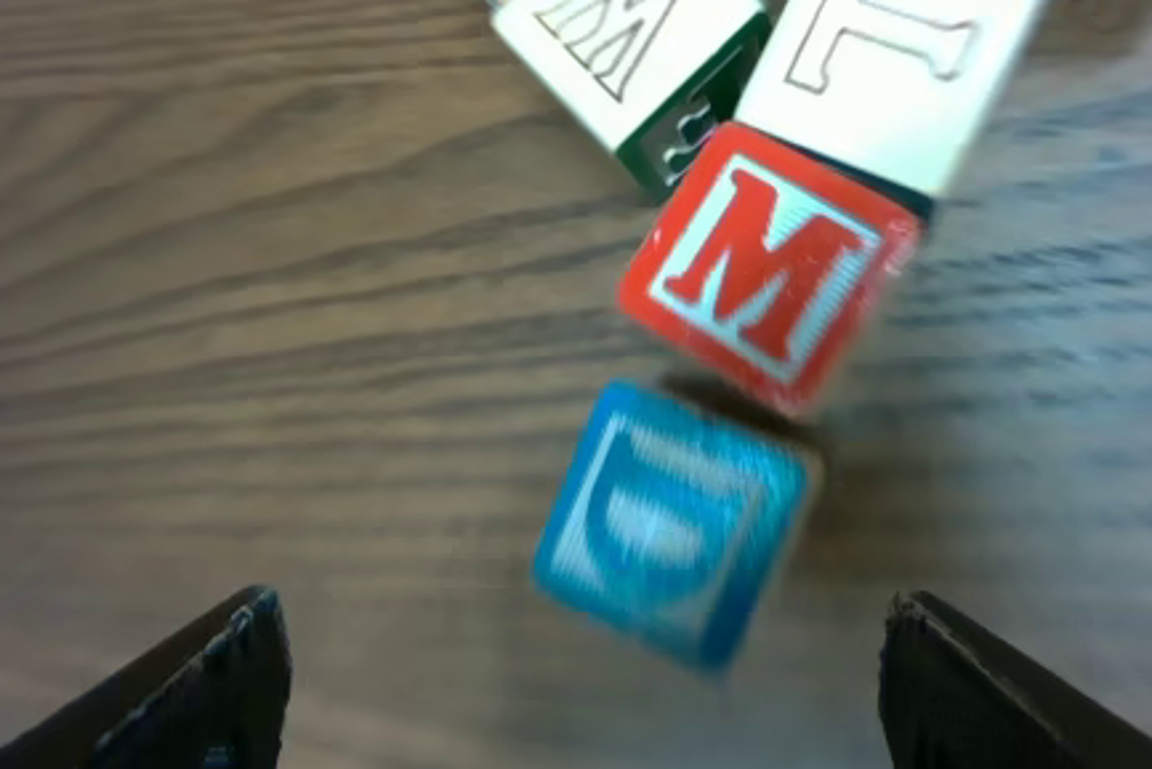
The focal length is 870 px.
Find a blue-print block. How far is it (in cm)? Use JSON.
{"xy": [679, 509], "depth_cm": 11.3}
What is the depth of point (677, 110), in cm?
12.5
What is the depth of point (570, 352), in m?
0.153
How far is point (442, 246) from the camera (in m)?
0.165
